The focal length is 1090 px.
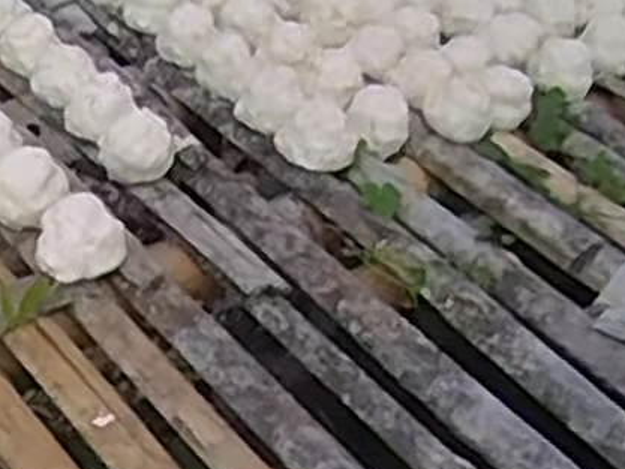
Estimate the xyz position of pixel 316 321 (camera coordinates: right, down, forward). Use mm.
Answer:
(4, 73, 914)

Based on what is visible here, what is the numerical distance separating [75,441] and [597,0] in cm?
80.8

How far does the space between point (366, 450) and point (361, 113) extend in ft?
1.287

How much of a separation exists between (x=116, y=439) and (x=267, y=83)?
44.0cm

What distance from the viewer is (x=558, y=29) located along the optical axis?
1233 millimetres

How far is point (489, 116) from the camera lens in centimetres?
109.3

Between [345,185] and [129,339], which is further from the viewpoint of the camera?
[345,185]

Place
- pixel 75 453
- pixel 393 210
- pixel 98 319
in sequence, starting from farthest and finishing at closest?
1. pixel 393 210
2. pixel 98 319
3. pixel 75 453

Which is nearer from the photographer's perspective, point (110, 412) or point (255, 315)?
point (110, 412)

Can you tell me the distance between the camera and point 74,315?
894 millimetres

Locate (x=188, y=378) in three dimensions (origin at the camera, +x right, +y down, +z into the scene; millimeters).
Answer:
(-98, 114, 852)

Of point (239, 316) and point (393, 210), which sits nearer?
point (239, 316)

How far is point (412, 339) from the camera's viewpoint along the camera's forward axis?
2.936ft

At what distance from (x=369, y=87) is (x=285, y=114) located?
8.9 cm

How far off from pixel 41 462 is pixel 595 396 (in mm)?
431

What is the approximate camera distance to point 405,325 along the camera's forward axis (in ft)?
2.980

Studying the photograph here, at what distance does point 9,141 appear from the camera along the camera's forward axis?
997mm

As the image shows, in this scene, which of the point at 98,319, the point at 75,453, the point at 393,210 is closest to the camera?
the point at 75,453

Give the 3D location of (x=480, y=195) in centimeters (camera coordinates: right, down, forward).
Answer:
(16.0, -3.7, 105.8)

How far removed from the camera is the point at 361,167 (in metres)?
1.073

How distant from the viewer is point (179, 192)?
1.015 m

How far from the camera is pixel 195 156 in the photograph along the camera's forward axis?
105.8 cm

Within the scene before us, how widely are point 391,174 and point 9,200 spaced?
366mm
